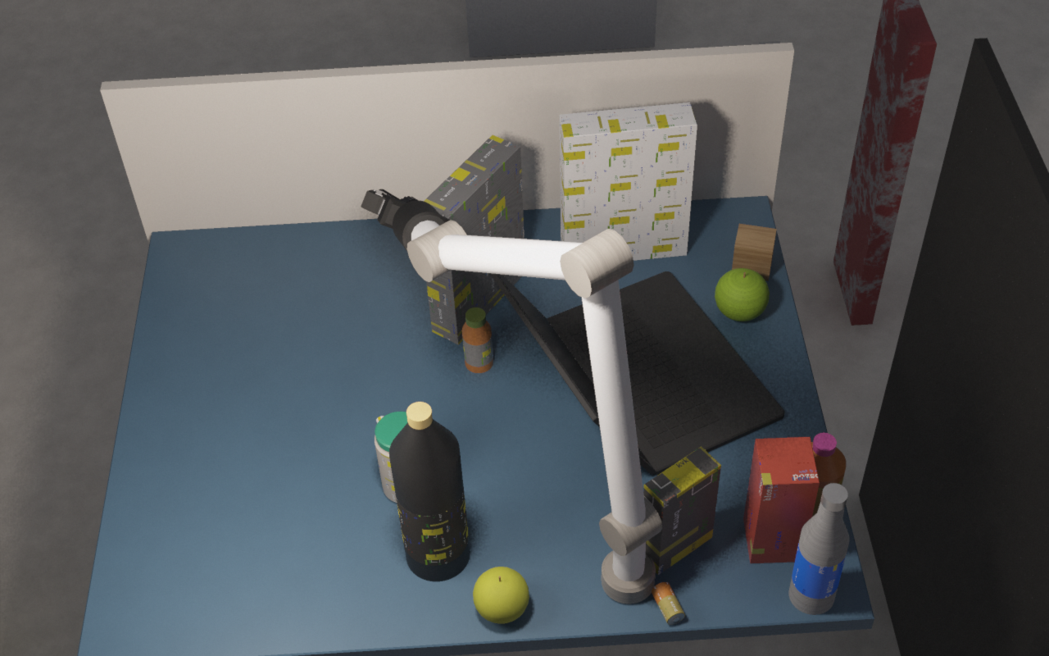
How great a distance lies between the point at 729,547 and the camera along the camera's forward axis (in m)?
1.920

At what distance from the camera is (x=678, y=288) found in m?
2.231

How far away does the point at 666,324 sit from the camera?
2.180m

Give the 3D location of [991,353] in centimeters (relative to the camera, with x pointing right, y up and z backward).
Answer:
(72.9, -4.0, -220.1)

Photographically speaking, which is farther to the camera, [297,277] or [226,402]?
[297,277]

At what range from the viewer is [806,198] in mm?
3737

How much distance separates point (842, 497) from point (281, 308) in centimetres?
97.4

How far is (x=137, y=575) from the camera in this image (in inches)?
75.46

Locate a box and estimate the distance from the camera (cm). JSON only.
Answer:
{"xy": [628, 176], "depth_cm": 215.4}

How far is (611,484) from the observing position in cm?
172.2

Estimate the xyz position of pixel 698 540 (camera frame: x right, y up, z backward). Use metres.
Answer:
(0.236, -0.288, -1.908)

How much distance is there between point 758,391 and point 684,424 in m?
0.128

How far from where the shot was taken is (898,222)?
3.664 m

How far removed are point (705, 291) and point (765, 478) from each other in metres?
0.530

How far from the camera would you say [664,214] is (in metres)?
2.222

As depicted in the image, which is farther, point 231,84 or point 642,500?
point 231,84

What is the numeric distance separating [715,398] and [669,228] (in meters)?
0.316
